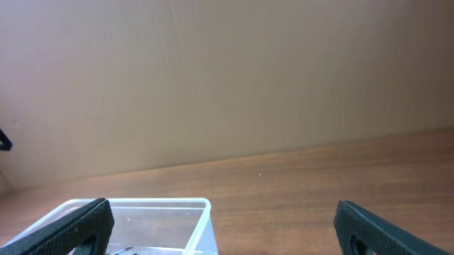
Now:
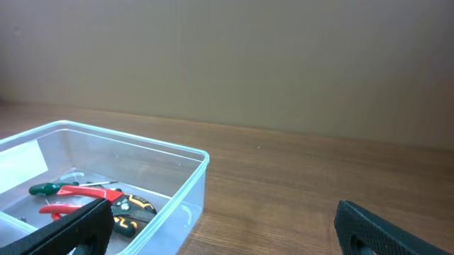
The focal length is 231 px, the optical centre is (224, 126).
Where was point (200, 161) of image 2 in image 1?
[203, 209]
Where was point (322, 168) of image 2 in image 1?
[324, 180]
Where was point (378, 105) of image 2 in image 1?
[359, 105]
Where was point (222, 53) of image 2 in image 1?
[203, 96]
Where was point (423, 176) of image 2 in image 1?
[421, 163]
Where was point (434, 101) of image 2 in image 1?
[408, 88]
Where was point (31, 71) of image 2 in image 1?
[34, 156]
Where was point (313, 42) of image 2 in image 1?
[281, 66]
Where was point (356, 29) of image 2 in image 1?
[316, 45]
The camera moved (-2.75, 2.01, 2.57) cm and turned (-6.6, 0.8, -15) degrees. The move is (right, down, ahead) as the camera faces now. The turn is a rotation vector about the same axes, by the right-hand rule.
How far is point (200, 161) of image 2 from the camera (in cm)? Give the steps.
Same point in image 1: (203, 209)
Lens distortion: small
With the camera's turn undone = (203, 209) rotated by (6.6, -0.8, 15) degrees = (184, 172)
Parallax in x = 184 - 200 = -16 px
Pixels from centre = 184 - 224 = -40 px
Depth = (focal length * move right - pixels from centre * move ahead) / parallax = (231 * (-2.75) - (-40) * 2.57) / (-16) = (-635.25 - (-102.8)) / (-16) = -532.45 / (-16) = 33.3 cm
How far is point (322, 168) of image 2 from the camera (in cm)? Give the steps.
Same point in image 1: (324, 180)
Lens distortion: small
With the camera's turn undone = (324, 180) rotated by (6.6, -0.8, 15) degrees = (304, 175)
Parallax in x = 304 - 322 = -18 px
Pixels from centre = 304 - 224 = 80 px
Depth = (focal length * move right - pixels from centre * move ahead) / parallax = (231 * (-2.75) - 80 * 2.57) / (-18) = (-635.25 - 205.6) / (-18) = -840.85 / (-18) = 46.7 cm
